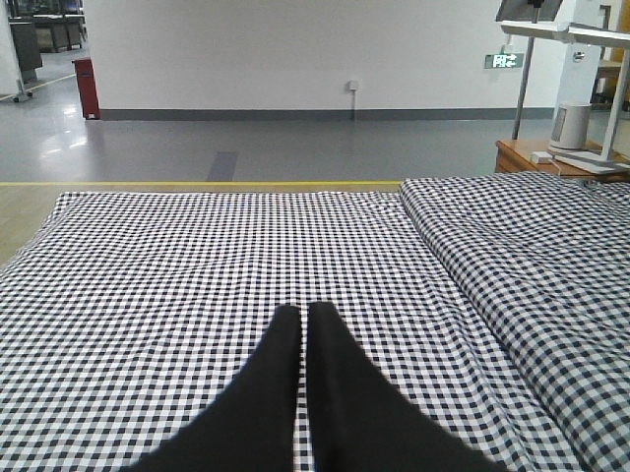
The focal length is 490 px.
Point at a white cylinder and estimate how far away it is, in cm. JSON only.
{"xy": [574, 113], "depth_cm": 185.4}
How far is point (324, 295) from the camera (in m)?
0.99
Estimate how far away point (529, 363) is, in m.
0.74
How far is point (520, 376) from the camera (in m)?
0.76
